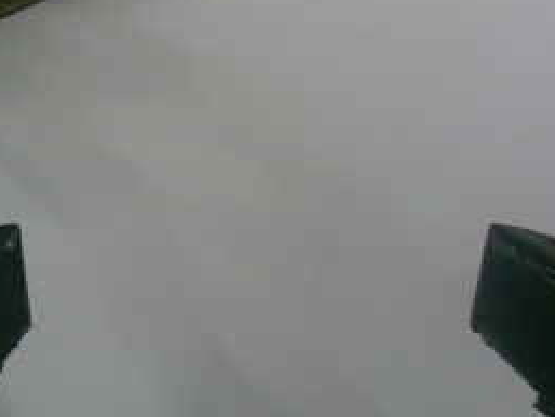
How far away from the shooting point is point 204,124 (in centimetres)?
25.2

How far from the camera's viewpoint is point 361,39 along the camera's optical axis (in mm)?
307

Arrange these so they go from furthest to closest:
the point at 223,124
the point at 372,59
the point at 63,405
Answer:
the point at 372,59 > the point at 223,124 > the point at 63,405

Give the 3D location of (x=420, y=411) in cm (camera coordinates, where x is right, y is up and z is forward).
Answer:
(5.0, -7.2, 17.4)

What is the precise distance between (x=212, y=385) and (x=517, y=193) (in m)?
0.167

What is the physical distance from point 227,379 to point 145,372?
1.23 inches

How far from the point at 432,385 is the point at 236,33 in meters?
0.233

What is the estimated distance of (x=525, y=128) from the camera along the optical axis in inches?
10.53

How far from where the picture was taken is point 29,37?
0.943 feet

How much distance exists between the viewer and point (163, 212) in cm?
21.4

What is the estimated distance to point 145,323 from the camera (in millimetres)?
183

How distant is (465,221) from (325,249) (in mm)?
66

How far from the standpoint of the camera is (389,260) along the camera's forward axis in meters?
0.210

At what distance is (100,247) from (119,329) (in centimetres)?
4.1

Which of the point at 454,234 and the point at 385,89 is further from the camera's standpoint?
the point at 385,89

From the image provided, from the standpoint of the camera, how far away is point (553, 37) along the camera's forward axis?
0.321m

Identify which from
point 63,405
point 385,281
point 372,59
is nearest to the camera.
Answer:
point 63,405

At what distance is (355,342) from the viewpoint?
186 millimetres

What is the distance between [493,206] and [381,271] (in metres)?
0.067

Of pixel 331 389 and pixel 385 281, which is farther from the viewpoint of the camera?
pixel 385 281

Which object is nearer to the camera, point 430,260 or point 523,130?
point 430,260

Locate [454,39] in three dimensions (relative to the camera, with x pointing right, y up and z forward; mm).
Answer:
(109, 106, 313)

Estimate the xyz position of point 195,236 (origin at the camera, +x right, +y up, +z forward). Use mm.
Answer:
(-37, -13, 208)
